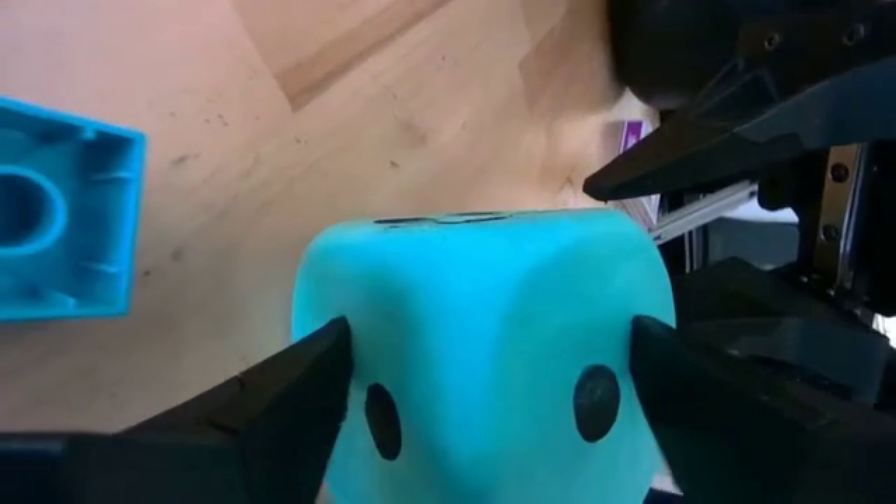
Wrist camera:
The Euclidean distance from the gripper fingertips to the blue brick at (73, 158) is 0.088 m.
